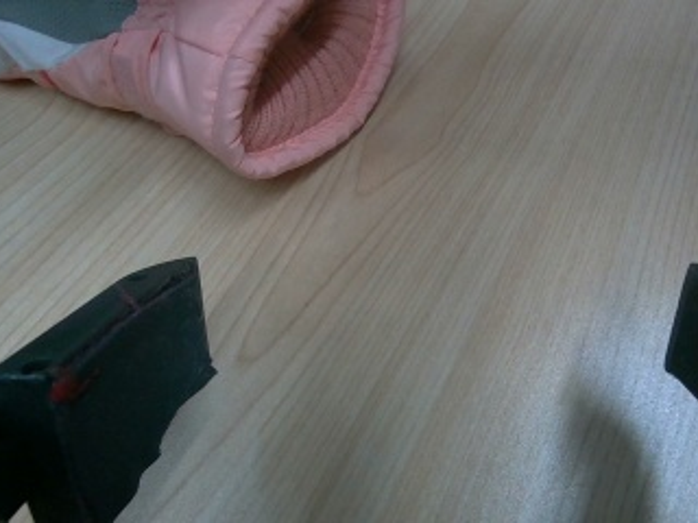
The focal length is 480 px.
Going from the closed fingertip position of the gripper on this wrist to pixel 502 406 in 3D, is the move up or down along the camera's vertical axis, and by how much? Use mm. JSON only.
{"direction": "down", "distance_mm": 26}

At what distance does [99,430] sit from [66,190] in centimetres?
12.4

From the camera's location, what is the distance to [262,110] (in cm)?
13.6

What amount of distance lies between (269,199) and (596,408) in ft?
0.353

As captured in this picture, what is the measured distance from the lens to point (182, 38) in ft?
0.424

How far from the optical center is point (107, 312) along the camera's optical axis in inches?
2.80

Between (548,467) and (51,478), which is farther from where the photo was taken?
(548,467)

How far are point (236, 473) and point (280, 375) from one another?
2.4 centimetres

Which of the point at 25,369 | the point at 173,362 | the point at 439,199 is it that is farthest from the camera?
the point at 439,199

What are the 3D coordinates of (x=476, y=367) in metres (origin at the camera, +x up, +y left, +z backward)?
(-0.026, -0.031, -0.113)

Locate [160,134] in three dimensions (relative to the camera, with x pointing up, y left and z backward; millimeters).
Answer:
(45, 66, -173)

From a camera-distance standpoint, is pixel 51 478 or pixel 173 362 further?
pixel 173 362

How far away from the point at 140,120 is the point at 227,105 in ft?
0.237

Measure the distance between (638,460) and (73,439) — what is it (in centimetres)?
10.5

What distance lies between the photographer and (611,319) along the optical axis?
0.114 meters

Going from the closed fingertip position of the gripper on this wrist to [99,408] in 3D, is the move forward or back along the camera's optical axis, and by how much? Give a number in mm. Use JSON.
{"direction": "back", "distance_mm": 48}

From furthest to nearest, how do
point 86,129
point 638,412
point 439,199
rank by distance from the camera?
point 86,129
point 439,199
point 638,412

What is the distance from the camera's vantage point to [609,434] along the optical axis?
3.94 inches

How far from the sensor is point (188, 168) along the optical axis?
16.2 cm

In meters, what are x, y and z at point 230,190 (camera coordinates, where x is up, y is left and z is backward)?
(0.022, 0.037, -0.154)

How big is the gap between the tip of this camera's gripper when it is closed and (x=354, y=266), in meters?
0.028

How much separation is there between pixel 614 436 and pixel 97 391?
0.100m

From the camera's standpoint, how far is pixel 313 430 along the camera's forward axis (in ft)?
0.363

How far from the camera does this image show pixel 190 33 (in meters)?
0.128

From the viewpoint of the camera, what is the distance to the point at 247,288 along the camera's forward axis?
0.133 metres

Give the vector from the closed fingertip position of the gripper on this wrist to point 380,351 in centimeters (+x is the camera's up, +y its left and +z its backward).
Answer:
(-1.5, 1.2, -0.6)

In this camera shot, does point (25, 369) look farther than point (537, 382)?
No
